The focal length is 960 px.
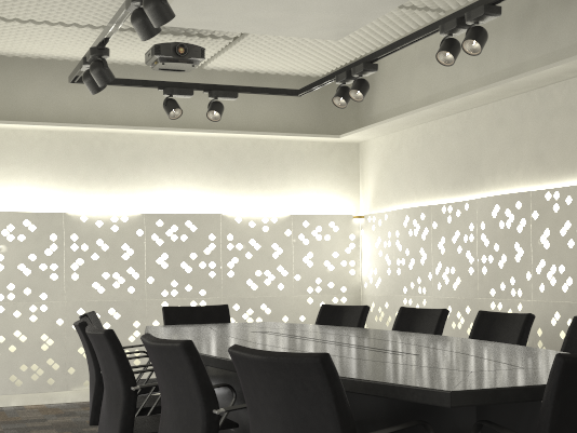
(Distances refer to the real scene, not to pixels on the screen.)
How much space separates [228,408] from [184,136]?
16.2ft

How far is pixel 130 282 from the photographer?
7172 mm

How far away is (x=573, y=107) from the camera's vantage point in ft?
17.8

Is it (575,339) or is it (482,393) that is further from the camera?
(575,339)

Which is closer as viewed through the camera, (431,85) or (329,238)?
(431,85)

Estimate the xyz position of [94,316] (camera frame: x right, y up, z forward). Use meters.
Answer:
(-1.04, -0.54, 5.13)

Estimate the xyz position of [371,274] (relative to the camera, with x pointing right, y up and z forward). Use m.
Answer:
(0.66, -0.47, 7.65)

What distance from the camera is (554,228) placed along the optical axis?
17.9 feet

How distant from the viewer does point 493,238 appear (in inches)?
237

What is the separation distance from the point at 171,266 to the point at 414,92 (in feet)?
7.38

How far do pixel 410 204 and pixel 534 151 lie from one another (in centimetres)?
160

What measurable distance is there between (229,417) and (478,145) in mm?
2999

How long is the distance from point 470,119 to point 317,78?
189 cm

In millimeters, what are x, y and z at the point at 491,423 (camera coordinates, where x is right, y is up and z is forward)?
(505, -517, 2350)

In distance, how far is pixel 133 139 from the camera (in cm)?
740

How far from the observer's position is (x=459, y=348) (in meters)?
3.53

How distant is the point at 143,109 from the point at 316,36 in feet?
9.13

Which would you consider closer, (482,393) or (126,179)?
(482,393)

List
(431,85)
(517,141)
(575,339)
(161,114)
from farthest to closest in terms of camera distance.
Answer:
(161,114), (431,85), (517,141), (575,339)

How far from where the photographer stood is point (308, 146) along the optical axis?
7.92m

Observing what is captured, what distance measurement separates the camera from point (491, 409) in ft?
8.73

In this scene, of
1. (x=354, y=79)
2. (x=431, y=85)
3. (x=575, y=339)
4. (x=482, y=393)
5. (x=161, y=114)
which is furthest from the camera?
(x=161, y=114)

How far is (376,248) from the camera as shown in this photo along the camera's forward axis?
760 cm
